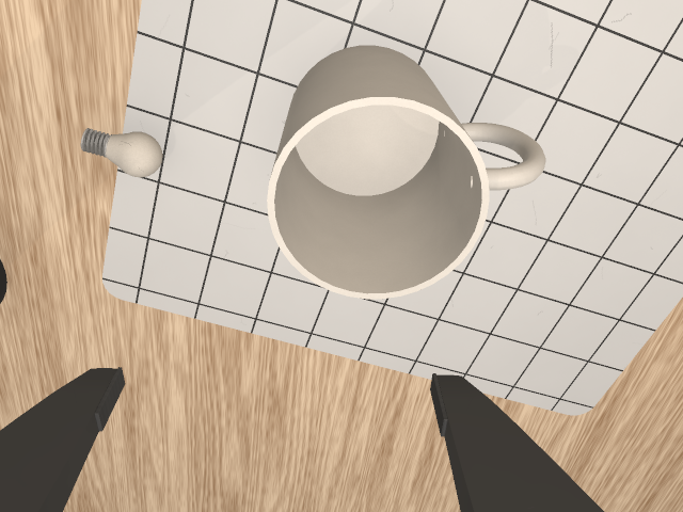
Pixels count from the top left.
> For the mug near <383, 176> and the surface at <564, 414>, whose distance to the camera is larger?
the surface at <564, 414>
> Roughly how far is the surface at <662, 373> from the mug near <383, 176> in the actual scene?
279 millimetres
> Checking: how far is the surface at <350, 53> from the bulb near <125, 150>?
135 millimetres
> What's the distance from my viewpoint to the surface at <350, 53>?
279 millimetres
> Looking at this photo, what's the depth of the surface at <276, 123>?
317 millimetres
> How far is the bulb near <125, 150> from where the picture was taken?
300 millimetres
